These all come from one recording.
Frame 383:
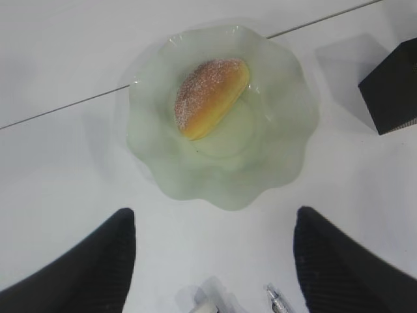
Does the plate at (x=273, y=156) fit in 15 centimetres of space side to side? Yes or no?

No

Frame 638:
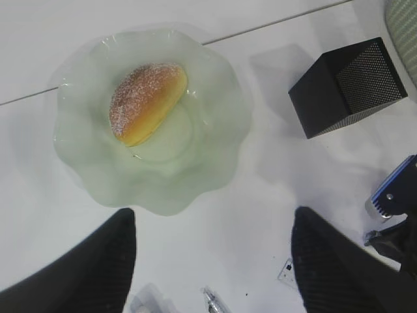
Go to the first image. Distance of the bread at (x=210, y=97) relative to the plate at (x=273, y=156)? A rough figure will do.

11 centimetres

